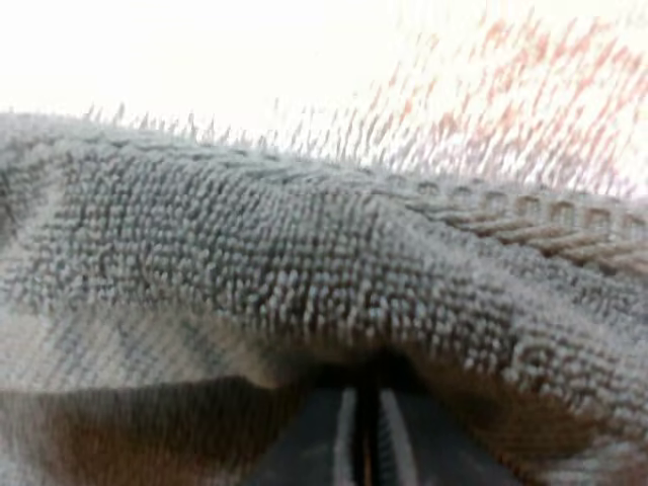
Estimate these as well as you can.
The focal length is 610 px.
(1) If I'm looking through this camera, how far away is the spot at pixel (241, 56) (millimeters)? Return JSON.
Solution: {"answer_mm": 176}
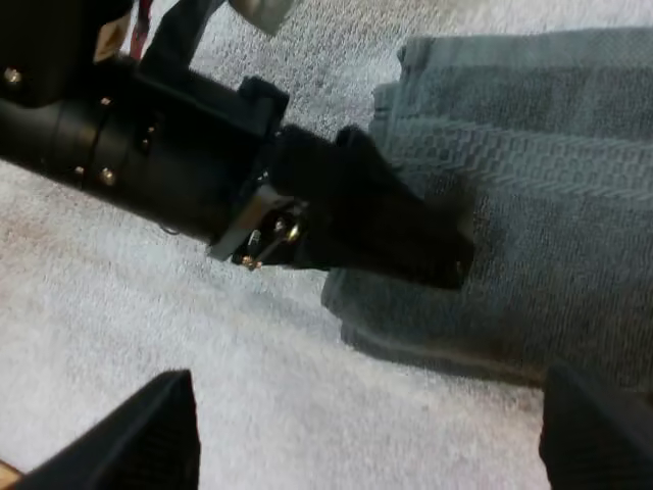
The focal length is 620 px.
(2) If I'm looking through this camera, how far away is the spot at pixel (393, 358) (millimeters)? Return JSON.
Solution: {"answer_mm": 324}
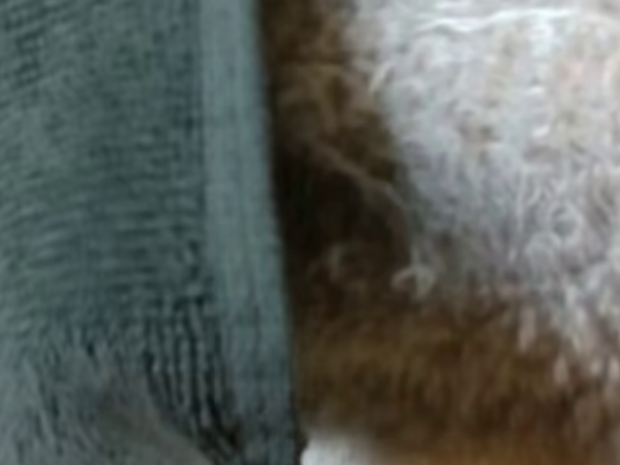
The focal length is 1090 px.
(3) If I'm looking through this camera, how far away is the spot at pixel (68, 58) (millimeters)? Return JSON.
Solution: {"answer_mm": 126}
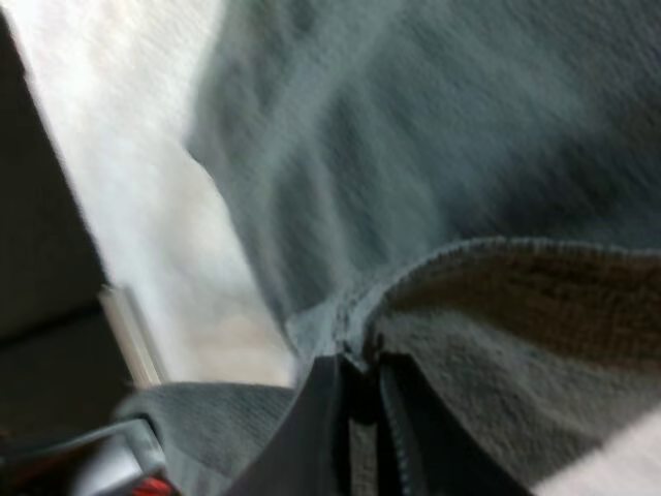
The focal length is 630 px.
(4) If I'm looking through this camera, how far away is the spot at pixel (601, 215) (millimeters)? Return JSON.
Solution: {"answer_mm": 164}
